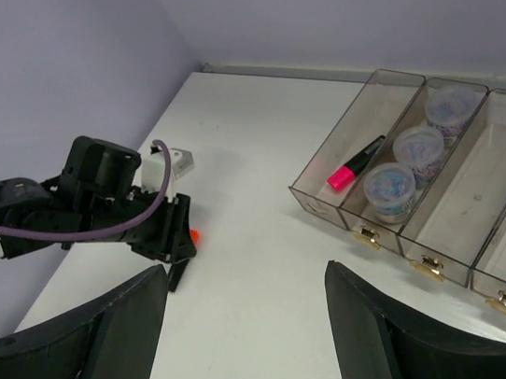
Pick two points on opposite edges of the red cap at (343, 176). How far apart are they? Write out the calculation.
Real size ≈ 3.5 cm
Edge pixels: (331, 187), (350, 170)
Size in pixels = √((350 - 331)² + (187 - 170)²) = 25 px
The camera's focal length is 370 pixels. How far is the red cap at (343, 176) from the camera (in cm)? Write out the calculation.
Distance from the camera = focal length × real size / size in pixels = 370 × 3.5 / 25 = 51.8 cm
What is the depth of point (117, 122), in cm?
77.2
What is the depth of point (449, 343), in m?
0.07
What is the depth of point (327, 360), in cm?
43.1
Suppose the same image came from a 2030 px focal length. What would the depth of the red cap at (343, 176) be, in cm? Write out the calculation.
Distance from the camera = focal length × real size / size in pixels = 2030 × 3.5 / 25 = 284.2 cm
